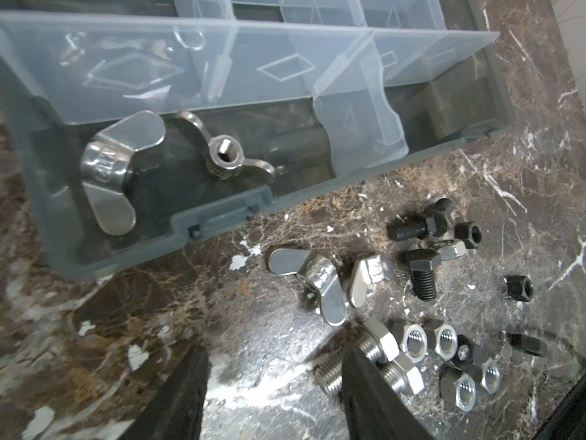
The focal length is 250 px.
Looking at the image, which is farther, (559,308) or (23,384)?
(559,308)

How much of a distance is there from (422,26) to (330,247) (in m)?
0.153

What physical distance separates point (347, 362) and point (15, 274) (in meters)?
0.138

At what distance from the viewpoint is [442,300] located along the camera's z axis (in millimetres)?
217

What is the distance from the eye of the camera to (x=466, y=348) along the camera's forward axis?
202 mm

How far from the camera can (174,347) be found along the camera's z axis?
0.118 meters

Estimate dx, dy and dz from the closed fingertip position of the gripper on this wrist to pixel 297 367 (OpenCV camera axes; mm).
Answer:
(10, 32, 53)

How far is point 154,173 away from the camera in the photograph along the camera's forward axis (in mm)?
123

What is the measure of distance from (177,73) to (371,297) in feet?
0.564

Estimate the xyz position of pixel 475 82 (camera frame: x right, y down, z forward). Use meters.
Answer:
(0.152, -0.108, 0.220)

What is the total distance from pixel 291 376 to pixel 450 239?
16.1 cm

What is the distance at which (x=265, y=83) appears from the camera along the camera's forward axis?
0.437ft

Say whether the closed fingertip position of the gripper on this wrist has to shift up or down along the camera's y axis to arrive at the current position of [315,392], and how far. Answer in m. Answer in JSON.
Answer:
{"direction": "down", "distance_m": 0.048}

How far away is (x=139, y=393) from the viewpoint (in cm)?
10.9

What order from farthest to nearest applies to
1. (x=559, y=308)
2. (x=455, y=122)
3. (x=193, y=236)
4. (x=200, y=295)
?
(x=559, y=308) > (x=455, y=122) > (x=200, y=295) > (x=193, y=236)

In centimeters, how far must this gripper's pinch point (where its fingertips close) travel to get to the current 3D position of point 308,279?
5.4

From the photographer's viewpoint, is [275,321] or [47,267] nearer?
[47,267]

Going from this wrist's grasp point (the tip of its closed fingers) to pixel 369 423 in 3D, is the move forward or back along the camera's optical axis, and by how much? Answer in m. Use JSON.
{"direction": "back", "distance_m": 0.021}

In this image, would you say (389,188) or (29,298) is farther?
(389,188)

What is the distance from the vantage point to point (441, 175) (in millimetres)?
240

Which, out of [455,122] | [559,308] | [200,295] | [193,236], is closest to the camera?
[193,236]

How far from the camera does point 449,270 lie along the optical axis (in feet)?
0.743

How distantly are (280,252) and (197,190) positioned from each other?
0.058 meters

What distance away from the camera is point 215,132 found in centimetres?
14.1

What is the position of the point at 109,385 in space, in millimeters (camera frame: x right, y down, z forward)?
(-83, 70, 104)

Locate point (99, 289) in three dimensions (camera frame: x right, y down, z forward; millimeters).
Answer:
(-90, 30, 106)

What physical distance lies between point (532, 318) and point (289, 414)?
0.285m
